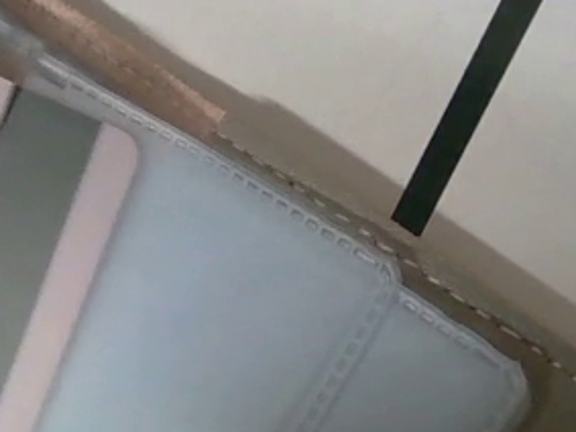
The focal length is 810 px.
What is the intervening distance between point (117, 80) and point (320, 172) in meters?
0.029

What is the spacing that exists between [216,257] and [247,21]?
31mm

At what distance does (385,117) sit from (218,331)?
31 mm

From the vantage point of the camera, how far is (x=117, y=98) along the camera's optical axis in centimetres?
10.0

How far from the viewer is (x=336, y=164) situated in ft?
0.319

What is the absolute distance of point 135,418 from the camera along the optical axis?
94mm

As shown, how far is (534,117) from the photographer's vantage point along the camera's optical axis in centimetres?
9.0

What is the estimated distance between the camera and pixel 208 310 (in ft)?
0.304

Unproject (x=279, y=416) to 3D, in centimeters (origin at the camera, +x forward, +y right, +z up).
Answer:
(9.0, -0.1, -2.3)

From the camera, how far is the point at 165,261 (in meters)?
0.094

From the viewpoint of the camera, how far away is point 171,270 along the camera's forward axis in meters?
0.094

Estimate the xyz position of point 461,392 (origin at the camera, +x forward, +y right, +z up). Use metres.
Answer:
(0.087, 0.018, -0.019)

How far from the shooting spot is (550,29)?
91mm

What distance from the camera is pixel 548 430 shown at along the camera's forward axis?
0.279 ft

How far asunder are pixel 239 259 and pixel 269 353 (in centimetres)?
1.1

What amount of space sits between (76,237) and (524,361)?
2.08 inches

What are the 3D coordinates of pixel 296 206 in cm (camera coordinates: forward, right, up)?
(9.3, 0.1, 0.1)

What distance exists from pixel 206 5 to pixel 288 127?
20 millimetres
